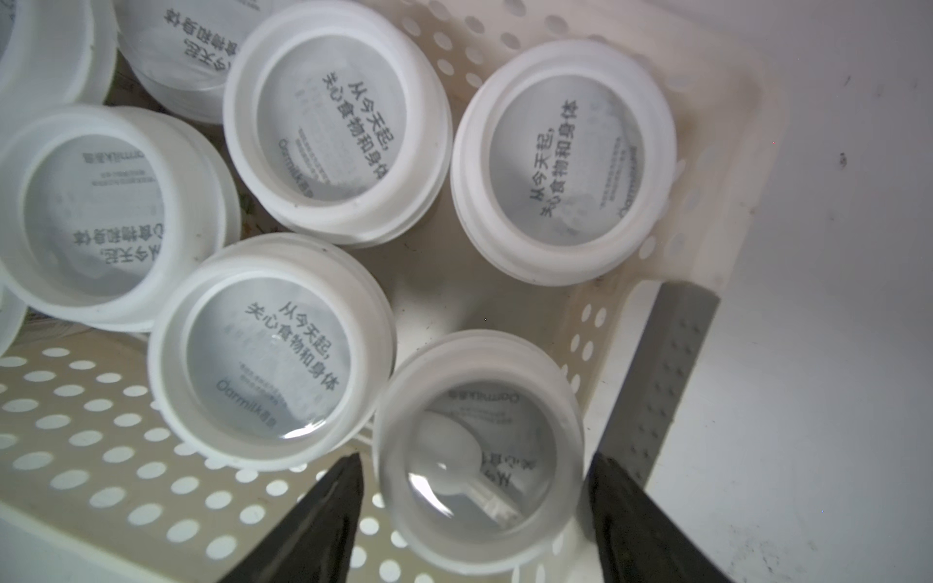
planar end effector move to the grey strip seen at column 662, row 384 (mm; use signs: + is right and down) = +57, -21
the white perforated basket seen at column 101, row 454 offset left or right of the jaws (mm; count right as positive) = -148
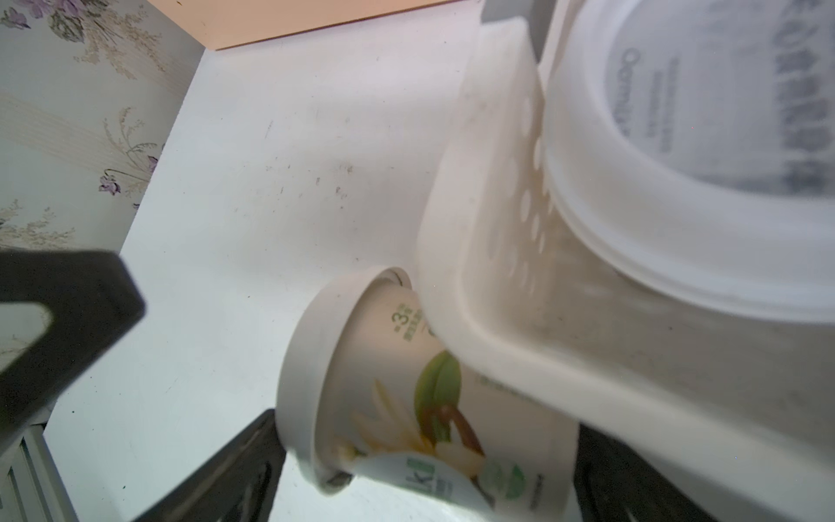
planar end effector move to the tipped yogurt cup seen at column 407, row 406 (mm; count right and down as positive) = -4, -24
